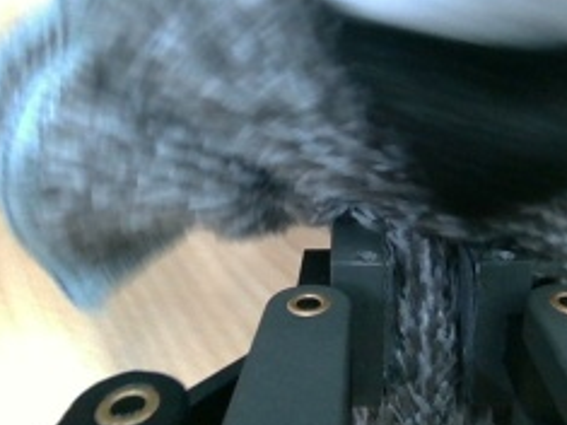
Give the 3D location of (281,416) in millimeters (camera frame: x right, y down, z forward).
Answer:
(0, 20, 54)

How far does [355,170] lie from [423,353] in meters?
0.031

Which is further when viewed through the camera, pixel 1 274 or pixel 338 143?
pixel 1 274

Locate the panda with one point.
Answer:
(483, 117)

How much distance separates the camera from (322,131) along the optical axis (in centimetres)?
8.3

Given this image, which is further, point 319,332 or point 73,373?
point 73,373

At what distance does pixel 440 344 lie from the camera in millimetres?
79

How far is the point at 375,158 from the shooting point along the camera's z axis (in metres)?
0.081

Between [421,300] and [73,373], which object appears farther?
[73,373]

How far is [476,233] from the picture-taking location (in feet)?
0.262

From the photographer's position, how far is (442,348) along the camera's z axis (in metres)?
0.079

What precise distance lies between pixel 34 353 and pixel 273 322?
5.20 inches

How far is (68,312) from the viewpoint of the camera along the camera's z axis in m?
0.179

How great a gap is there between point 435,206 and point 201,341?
0.102 metres

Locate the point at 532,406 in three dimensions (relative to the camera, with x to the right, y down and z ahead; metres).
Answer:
(0.033, 0.026, 0.067)

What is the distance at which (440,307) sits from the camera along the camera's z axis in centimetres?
7.9

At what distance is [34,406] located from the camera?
165 millimetres

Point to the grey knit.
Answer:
(158, 141)

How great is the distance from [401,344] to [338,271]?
0.65 inches
